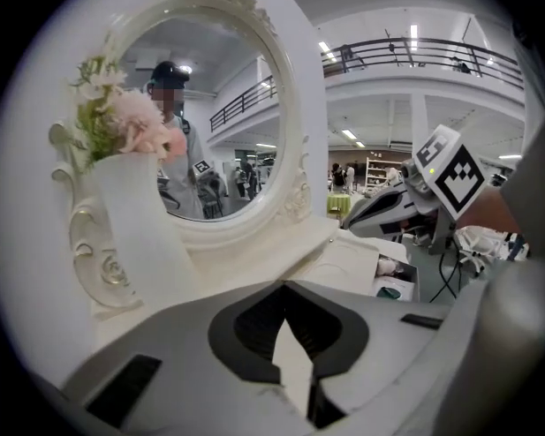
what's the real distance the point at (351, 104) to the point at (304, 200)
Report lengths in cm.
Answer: approx. 294.8 cm
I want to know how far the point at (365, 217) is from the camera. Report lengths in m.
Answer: approx. 0.174 m
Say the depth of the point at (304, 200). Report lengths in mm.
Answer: approx. 469 mm
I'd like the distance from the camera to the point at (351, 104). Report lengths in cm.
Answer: approx. 186.3 cm
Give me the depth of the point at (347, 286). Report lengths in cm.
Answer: approx. 23.2 cm
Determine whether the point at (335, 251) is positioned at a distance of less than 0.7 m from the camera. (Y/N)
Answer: Y
